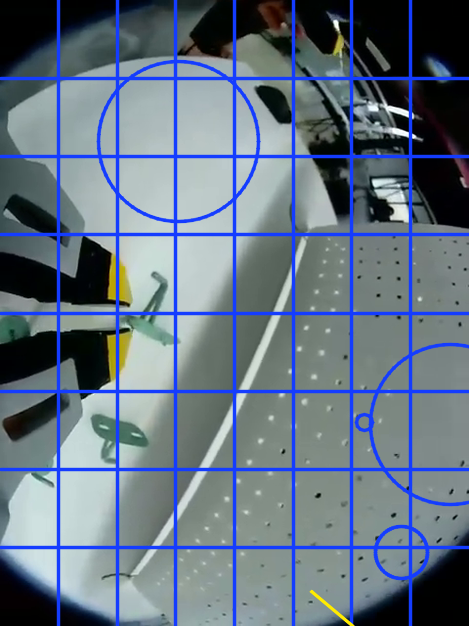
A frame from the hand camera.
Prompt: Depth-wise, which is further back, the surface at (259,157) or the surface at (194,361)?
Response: The surface at (259,157)

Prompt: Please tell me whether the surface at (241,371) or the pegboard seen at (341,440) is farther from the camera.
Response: The surface at (241,371)

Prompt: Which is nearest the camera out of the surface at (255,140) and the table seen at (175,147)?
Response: The table seen at (175,147)

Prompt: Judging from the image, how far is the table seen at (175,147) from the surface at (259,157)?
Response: 13.7 centimeters

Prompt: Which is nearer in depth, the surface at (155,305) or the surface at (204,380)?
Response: The surface at (155,305)

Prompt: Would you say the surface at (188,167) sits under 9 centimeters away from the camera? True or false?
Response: False

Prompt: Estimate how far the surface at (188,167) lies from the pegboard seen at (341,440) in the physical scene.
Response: 27.1 centimeters

